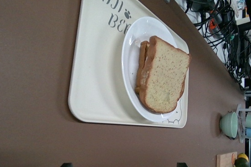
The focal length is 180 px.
What forward advance puts the fingertips level with the top slice @ x=164, y=75?
20.6 cm.
What forward advance puts the fingertips level with the plate @ x=129, y=57?
21.1 cm.
What forward advance puts the fingertips level with the tray @ x=94, y=80?
13.8 cm.
